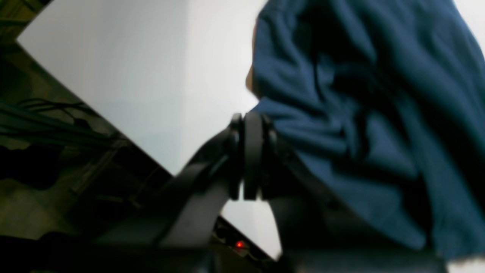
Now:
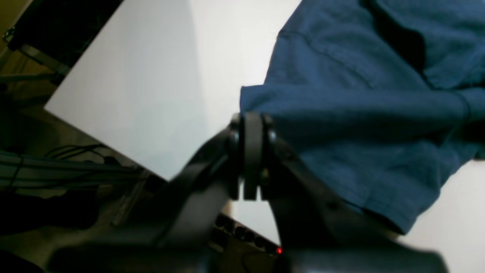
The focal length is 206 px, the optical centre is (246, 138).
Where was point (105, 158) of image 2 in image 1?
[76, 120]
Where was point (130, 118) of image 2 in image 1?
[102, 72]
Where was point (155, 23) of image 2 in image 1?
out of view
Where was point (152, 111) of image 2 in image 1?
[127, 70]
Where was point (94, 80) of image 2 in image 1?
[71, 24]
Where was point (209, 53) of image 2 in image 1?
[200, 25]
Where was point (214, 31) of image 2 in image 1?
[210, 4]
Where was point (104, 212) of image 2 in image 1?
[64, 176]
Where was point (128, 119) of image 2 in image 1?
[100, 72]
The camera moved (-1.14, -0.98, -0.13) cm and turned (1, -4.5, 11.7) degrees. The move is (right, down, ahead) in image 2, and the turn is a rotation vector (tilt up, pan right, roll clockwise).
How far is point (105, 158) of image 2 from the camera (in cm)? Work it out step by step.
In image 1: (76, 120)
Lens distortion: small
Corrected for the turn = (76, 120) rotated by (-1, 4.5, -11.7) degrees = (102, 156)
Disparity in x = 102 - 105 = -3 px, too small to triangulate
Estimated depth ≈ 95.9 cm
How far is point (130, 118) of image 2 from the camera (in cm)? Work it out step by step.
In image 1: (102, 72)
Lens distortion: small
Corrected for the turn = (102, 72) rotated by (-1, 4.5, -11.7) degrees = (116, 106)
Disparity in x = 116 - 130 = -14 px
Pixels from centre = 116 - 246 = -130 px
Depth = (focal length * move right - pixels from centre * move ahead) / disparity = (206 * (-1.14) - (-130) * (-0.13)) / (-14) = (-234.84 - 16.9) / (-14) = -251.74 / (-14) = 18.0 cm
